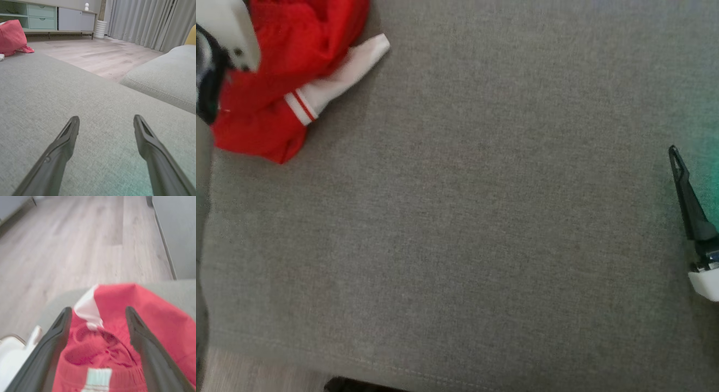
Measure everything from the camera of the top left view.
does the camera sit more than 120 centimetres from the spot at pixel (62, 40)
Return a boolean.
True

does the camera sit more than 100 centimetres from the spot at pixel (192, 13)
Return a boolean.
True

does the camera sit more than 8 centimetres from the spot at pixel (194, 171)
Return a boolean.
True

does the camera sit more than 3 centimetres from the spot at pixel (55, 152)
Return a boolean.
True

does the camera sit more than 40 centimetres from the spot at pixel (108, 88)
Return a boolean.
False

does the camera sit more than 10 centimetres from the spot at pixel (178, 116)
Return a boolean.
True

